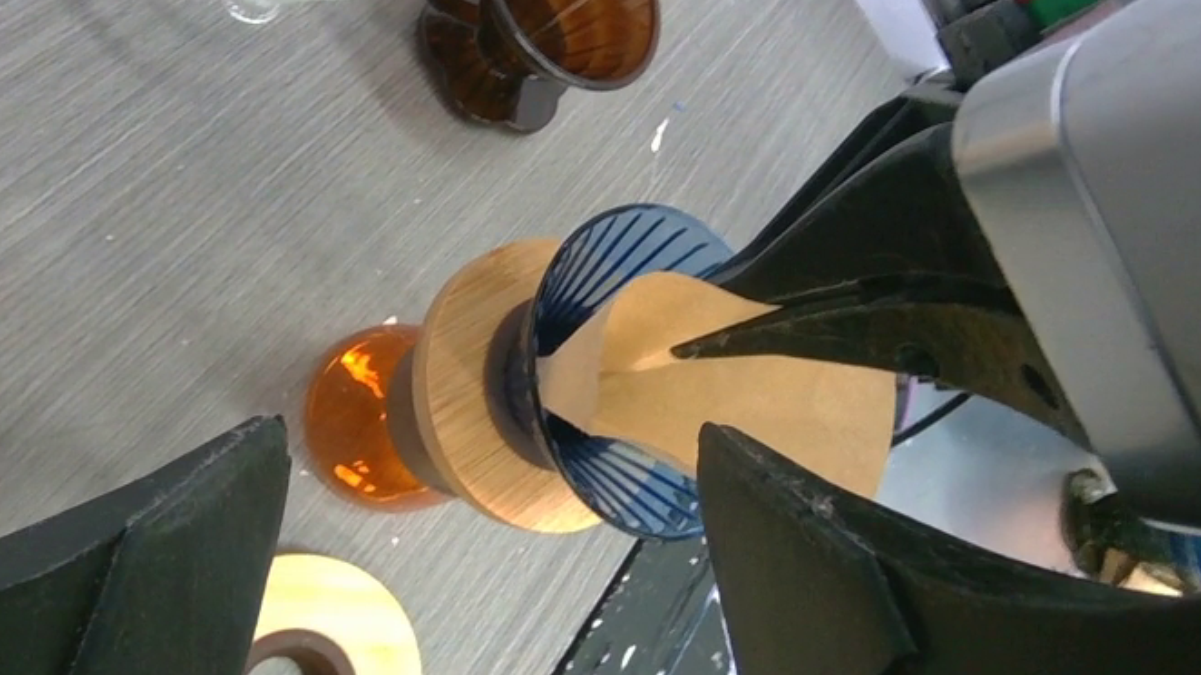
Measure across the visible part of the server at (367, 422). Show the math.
True span ≈ 8.4 cm
Edges: (353, 335), (382, 510)
Span in pixels = √((382 - 353)² + (510 - 335)²) = 177 px
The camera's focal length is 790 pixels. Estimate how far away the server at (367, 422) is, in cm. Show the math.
Distance = focal length × true span / span in pixels = 790 × 8.4 / 177 = 37.5 cm
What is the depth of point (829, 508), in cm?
9.6
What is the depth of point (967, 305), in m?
0.117
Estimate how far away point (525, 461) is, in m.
0.255
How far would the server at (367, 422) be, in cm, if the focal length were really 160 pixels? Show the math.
Distance = focal length × true span / span in pixels = 160 × 8.4 / 177 = 7.6 cm
